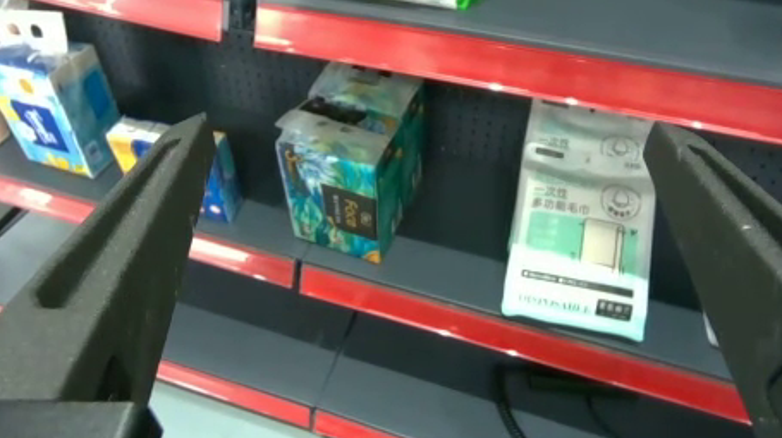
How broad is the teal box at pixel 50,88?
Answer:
about 16.2 cm
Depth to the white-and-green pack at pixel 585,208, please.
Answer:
about 72.6 cm
